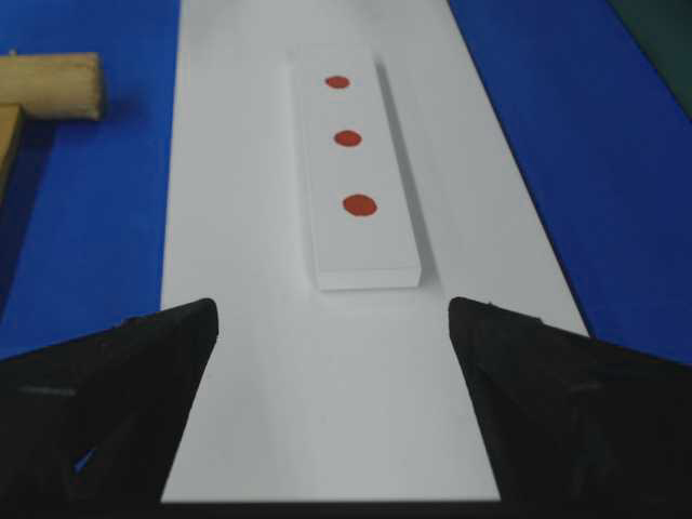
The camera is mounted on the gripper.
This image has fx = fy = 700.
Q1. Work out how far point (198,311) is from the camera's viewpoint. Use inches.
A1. About 5.5 inches from the camera.

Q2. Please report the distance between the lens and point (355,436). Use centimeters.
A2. Point (355,436) sits about 33.5 centimeters away.

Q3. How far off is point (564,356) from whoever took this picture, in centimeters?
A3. Point (564,356) sits about 9.9 centimeters away.

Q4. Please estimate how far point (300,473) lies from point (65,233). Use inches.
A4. Roughly 8.0 inches.

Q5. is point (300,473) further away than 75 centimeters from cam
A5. nope

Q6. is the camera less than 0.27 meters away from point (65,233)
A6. nope

